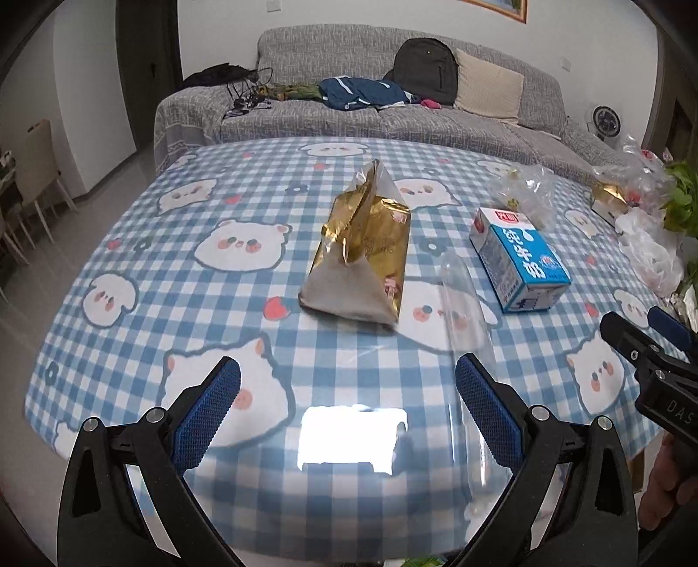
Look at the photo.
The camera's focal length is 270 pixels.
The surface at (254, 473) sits 129 mm from the camera.
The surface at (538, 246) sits 216 mm from the camera.
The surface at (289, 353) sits 187 mm from the camera.
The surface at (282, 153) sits 427 mm from the camera.
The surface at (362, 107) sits 900 mm from the camera.
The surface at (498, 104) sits 1030 mm from the camera.
